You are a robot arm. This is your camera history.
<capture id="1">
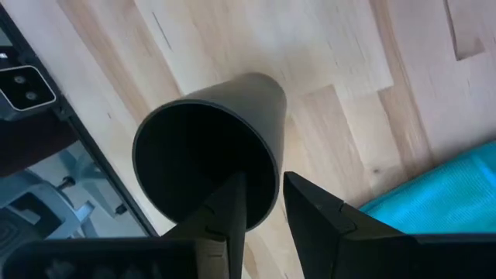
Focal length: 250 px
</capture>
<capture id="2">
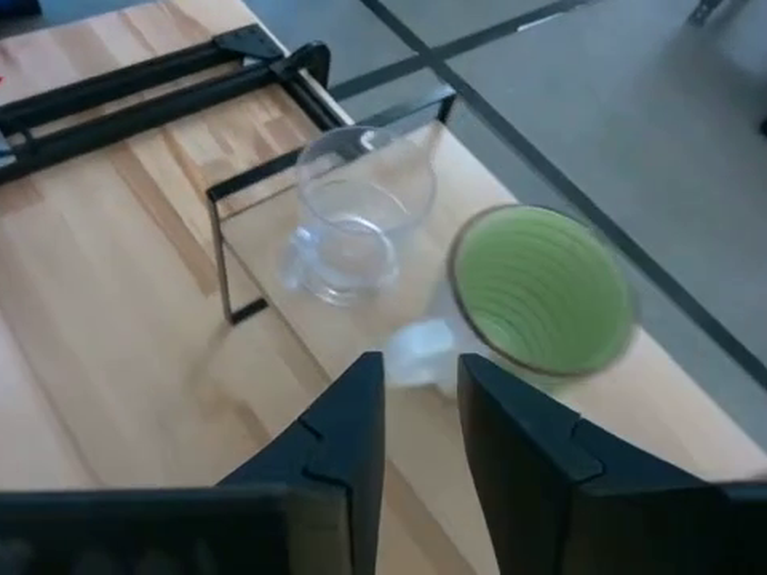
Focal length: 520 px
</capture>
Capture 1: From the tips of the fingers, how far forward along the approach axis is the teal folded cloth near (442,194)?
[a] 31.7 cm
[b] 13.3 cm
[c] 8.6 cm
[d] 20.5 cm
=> c
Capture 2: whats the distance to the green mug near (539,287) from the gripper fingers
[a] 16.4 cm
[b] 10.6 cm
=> a
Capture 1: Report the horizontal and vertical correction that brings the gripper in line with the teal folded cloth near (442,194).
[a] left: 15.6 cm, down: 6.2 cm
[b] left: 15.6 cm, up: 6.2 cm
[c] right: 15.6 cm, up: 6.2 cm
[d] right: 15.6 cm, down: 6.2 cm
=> d
